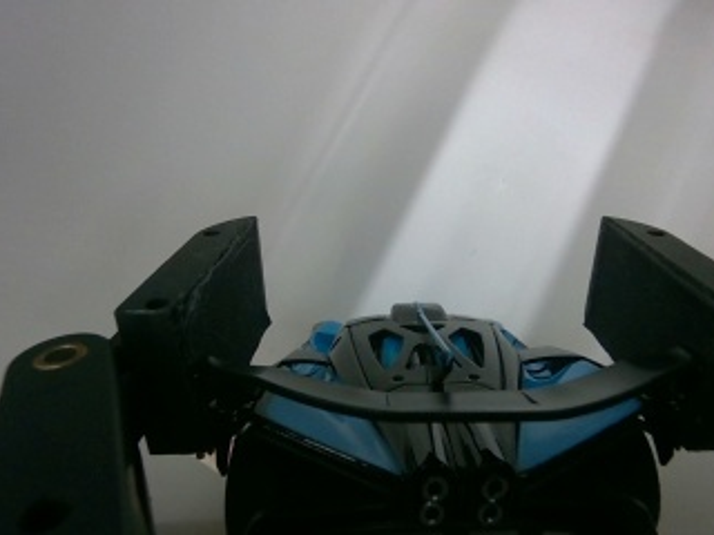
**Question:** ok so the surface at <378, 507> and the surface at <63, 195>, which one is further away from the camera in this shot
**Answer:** The surface at <63, 195>

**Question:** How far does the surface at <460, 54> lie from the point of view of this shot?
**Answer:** ~9.4 inches

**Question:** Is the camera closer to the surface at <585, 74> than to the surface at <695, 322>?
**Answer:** No

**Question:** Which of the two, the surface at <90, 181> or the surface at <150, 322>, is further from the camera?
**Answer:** The surface at <90, 181>

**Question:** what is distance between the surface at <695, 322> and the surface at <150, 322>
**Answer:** ~3.5 inches

